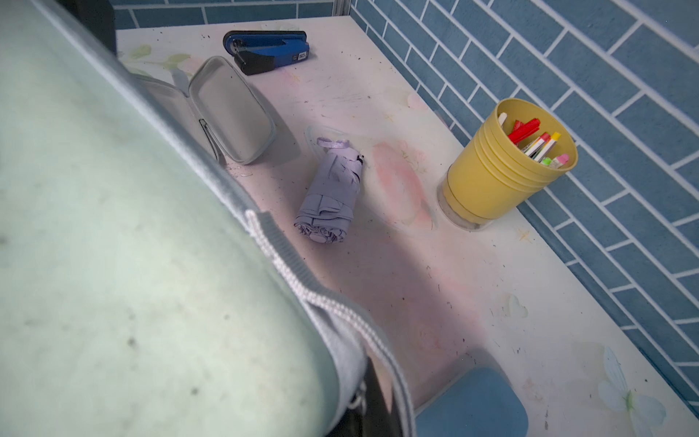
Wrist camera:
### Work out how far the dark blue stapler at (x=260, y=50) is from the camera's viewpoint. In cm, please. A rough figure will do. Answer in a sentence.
From the viewpoint of this photo, the dark blue stapler at (x=260, y=50) is 46 cm away.

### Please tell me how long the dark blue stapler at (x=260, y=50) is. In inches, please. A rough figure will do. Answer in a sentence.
The longest side of the dark blue stapler at (x=260, y=50) is approximately 6 in.

